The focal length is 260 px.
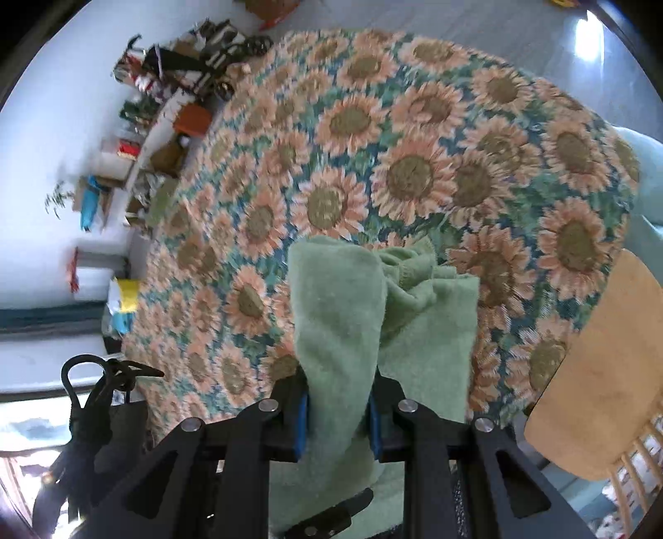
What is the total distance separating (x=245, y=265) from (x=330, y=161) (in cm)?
15.5

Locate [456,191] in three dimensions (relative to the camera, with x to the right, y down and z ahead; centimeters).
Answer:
(10.1, -7.8, 18.7)

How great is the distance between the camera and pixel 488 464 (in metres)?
0.048

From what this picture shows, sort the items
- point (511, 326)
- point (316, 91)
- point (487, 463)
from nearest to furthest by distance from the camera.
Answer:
point (487, 463), point (511, 326), point (316, 91)

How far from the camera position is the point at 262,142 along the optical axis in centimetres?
29.1

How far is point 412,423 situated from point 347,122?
0.270 metres

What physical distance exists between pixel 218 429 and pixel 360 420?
0.051 metres

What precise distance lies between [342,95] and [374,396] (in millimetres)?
296

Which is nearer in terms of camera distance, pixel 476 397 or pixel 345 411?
pixel 345 411

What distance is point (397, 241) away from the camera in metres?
0.211

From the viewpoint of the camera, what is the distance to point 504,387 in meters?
0.165

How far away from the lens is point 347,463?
87mm

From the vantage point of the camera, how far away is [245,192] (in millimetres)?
301

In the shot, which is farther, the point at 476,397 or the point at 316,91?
the point at 316,91

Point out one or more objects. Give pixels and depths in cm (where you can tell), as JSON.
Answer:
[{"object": "green towel", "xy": [344, 314], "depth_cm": 9.3}, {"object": "white wall", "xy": [49, 124]}, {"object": "sunflower tablecloth", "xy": [414, 166], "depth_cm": 20.2}]

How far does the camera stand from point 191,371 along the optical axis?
361 mm

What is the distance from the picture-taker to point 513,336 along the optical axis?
16.6cm

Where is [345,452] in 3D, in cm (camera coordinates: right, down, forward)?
(0.4, 6.7, 8.5)
